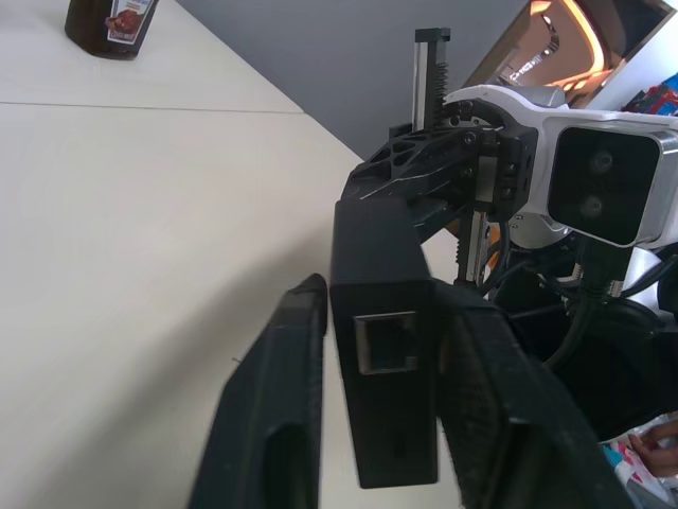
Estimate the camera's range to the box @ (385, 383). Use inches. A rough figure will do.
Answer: That's 3 in.
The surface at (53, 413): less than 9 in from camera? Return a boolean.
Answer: true
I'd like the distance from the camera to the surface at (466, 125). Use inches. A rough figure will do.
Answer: Around 7 in.
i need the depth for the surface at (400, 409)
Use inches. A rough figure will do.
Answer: 3 in from the camera.
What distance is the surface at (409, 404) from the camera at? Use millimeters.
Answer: It's roughly 86 mm from the lens.
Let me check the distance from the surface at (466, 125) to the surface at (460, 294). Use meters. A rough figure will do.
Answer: ~0.11 m
